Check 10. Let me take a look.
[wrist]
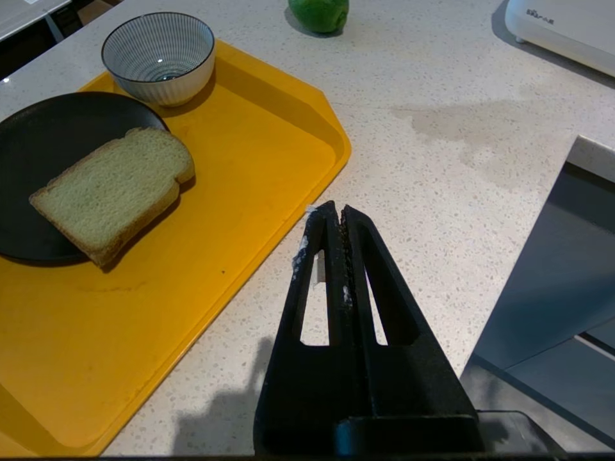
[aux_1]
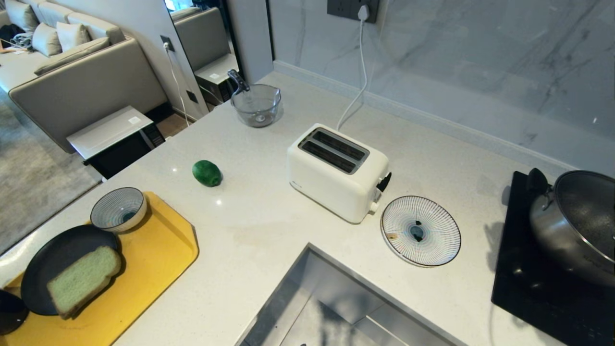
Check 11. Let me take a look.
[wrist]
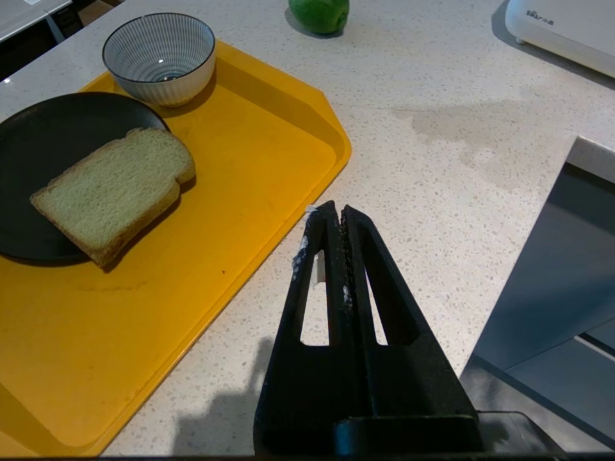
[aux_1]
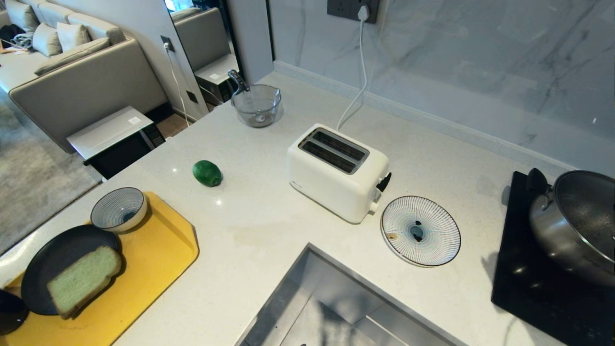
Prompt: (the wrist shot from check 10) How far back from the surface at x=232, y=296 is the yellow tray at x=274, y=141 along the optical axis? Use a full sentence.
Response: The depth of the yellow tray at x=274, y=141 minus the depth of the surface at x=232, y=296 comes out to 98 millimetres.

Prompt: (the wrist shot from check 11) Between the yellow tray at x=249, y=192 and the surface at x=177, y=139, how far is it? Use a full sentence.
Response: The distance of the surface at x=177, y=139 from the yellow tray at x=249, y=192 is about 85 millimetres.

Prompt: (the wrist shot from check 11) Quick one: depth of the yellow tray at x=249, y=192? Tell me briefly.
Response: The yellow tray at x=249, y=192 sits 418 millimetres from the camera.

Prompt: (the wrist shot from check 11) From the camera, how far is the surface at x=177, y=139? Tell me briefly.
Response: The depth at the surface at x=177, y=139 is 406 millimetres.

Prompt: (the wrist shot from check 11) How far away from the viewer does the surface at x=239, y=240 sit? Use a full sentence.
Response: The camera is separated from the surface at x=239, y=240 by 389 millimetres.

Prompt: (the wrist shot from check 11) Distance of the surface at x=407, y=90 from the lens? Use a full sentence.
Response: The z-distance from the camera to the surface at x=407, y=90 is 500 millimetres.

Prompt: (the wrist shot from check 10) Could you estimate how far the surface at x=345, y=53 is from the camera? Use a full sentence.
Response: The surface at x=345, y=53 lies at roughly 532 millimetres from the camera.

